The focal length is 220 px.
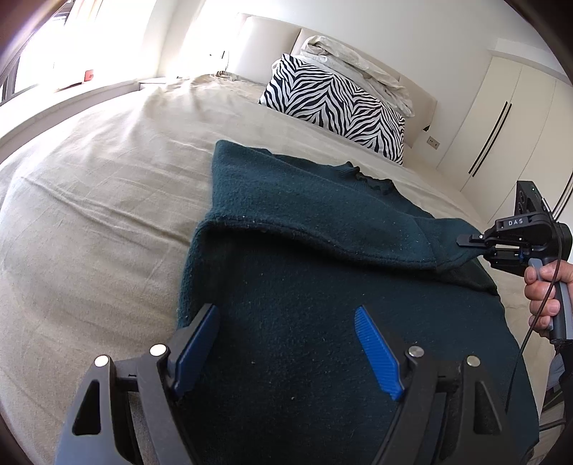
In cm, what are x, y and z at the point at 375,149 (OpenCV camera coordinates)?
(32.8, -35.2, 69.7)

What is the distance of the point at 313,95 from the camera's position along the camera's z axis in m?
0.618

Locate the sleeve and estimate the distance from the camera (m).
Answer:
[359, 243], 0.182 m

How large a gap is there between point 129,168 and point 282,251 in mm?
164

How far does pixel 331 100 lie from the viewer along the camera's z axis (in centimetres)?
63.1

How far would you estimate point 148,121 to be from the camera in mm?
244

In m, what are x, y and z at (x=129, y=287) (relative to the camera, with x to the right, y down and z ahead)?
(-0.086, 0.023, 0.097)

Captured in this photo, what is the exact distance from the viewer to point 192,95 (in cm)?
45.2

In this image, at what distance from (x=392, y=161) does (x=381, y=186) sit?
411mm

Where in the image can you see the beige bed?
(90,214)

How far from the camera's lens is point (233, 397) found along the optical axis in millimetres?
80

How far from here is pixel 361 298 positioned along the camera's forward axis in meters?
0.150

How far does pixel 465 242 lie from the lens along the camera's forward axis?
0.723 feet

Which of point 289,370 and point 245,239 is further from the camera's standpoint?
point 245,239

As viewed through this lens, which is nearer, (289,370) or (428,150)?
(289,370)

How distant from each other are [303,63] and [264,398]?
0.904 m

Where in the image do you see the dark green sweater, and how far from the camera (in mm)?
(322, 303), 135 mm

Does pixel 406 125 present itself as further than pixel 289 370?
Yes

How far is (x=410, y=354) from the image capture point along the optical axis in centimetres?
6.5

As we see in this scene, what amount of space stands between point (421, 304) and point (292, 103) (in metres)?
0.706
